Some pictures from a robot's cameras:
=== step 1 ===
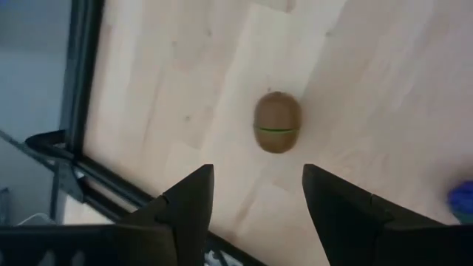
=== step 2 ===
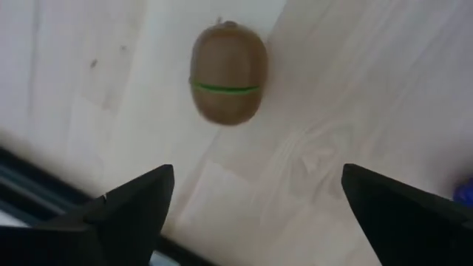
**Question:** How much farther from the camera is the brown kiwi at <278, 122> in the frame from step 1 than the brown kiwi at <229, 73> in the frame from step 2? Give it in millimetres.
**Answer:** 102 millimeters

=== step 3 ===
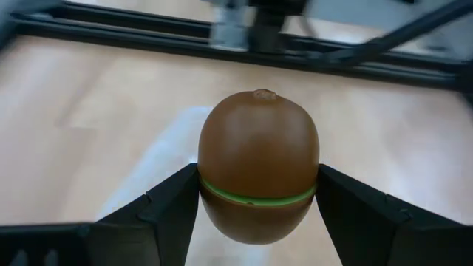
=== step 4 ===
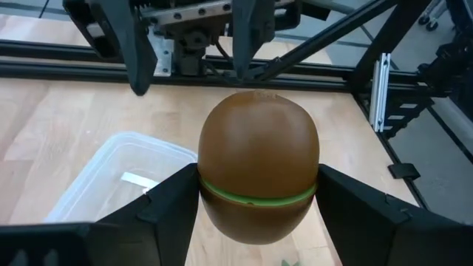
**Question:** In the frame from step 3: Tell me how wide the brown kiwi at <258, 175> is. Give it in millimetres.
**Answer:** Approximately 46 millimeters

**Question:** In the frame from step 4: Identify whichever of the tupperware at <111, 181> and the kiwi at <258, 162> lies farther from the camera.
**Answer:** The tupperware

